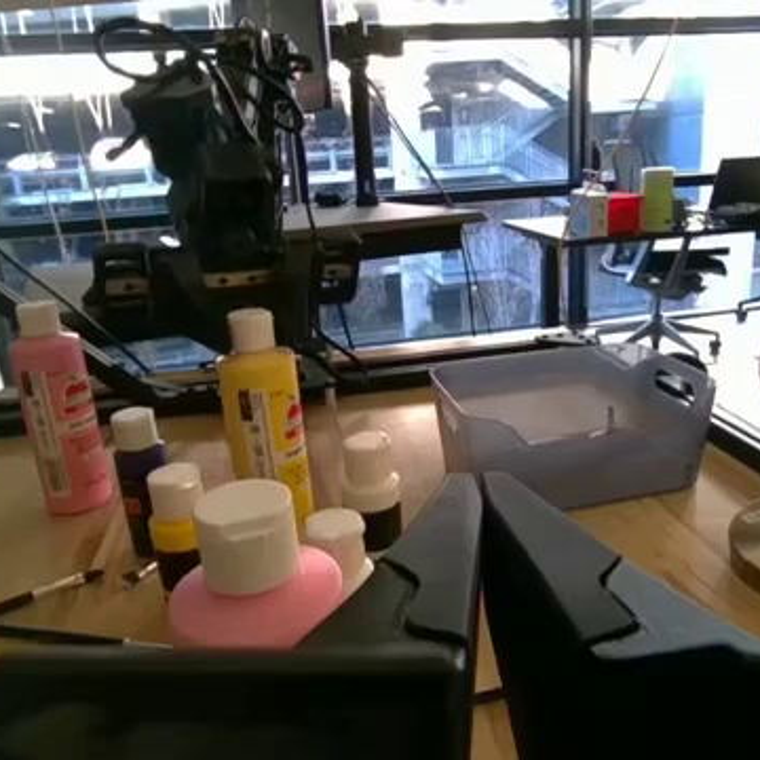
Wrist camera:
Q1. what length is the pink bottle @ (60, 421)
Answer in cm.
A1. About 16 cm.

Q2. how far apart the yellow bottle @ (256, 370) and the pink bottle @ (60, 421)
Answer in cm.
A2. About 22 cm.

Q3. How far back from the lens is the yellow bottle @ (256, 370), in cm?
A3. About 39 cm.

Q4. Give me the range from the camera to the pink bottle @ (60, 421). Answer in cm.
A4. About 52 cm.

